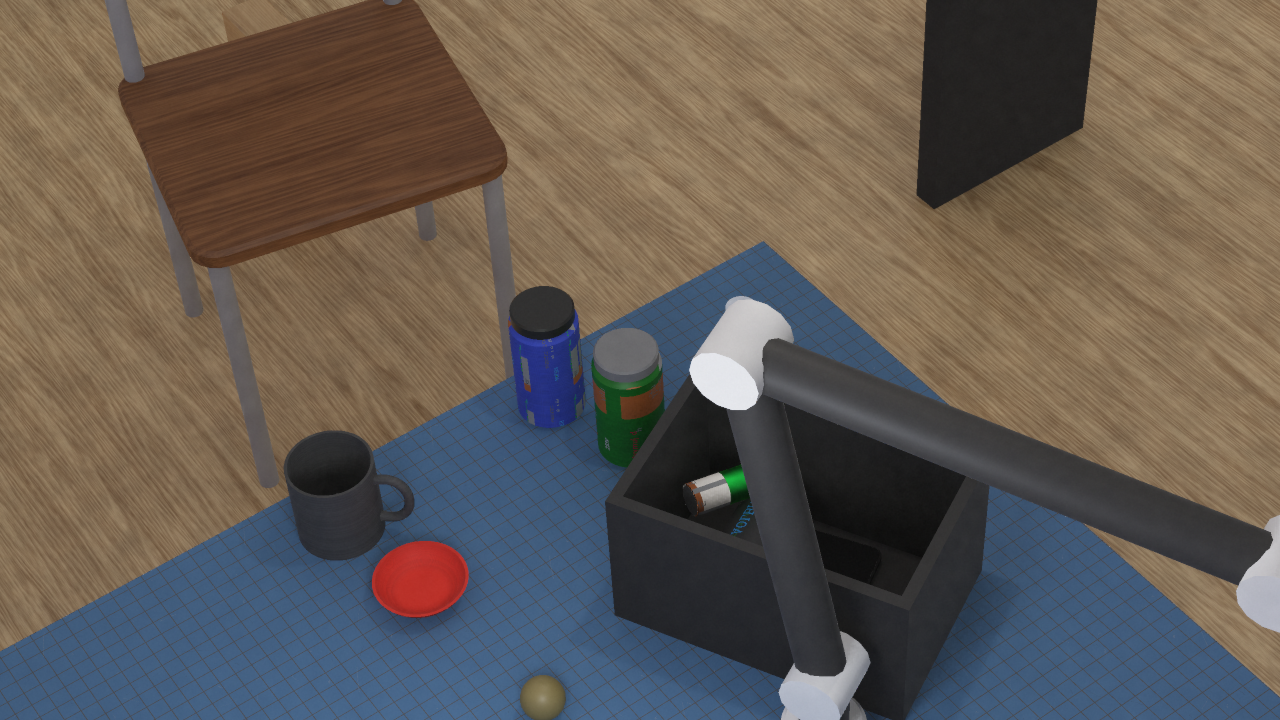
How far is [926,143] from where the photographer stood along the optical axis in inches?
143.70

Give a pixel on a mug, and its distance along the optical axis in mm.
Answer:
(348, 511), 2330 mm

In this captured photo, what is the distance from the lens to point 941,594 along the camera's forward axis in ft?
7.20

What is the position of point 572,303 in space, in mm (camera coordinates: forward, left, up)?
(2406, 68, 57)

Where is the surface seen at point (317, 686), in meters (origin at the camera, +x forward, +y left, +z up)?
(2.272, 0.306, -0.310)

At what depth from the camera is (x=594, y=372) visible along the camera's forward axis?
236.9 cm

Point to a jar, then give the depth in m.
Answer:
(626, 392), 2.356 m

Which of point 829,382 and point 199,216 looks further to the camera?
point 199,216

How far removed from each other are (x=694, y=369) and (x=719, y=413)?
472 mm

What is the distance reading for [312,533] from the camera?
235.5cm

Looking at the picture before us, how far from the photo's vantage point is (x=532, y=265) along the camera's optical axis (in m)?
3.68

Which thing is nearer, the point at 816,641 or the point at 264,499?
the point at 816,641

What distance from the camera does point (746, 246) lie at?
368.8 centimetres

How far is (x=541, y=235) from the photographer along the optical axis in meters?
3.73

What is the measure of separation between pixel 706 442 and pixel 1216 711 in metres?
0.55

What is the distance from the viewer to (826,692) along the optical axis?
6.846 ft

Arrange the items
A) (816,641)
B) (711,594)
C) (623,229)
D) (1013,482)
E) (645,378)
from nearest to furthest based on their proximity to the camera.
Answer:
(1013,482), (816,641), (711,594), (645,378), (623,229)

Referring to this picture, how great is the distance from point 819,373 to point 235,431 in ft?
5.85

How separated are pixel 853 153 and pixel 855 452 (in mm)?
1606
